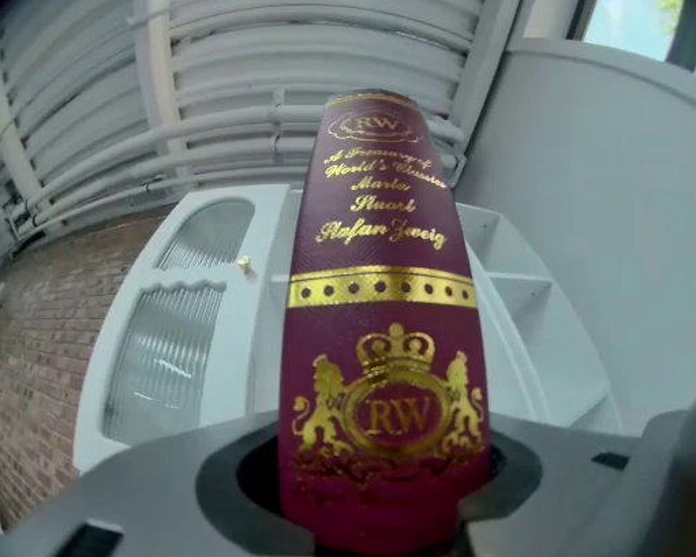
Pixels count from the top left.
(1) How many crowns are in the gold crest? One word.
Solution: One
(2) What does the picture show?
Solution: A dark red item with gold lettering and a crest is held up in a gripper, with a white cabinet, a brick wall and a white ribbed ceiling behind it.
(3) What distance is the spot at <209, 295> from the camera at?
Solution: 28.8 cm
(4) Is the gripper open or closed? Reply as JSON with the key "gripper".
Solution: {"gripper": "open"}
